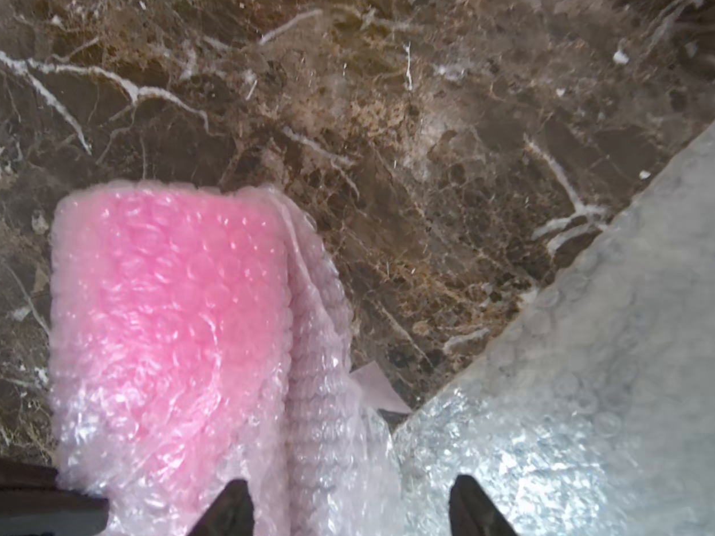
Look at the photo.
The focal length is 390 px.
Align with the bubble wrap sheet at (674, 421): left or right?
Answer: Right for the bubble wrap sheet at (674, 421).
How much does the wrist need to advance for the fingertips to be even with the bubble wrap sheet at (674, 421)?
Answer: Something like 2.2 inches.
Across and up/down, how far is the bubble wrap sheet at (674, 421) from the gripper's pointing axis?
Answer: Move the gripper 5.2 inches right and 1.2 inches down.
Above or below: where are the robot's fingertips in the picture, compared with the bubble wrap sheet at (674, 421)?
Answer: The robot's fingertips appear below the bubble wrap sheet at (674, 421) in the picture.
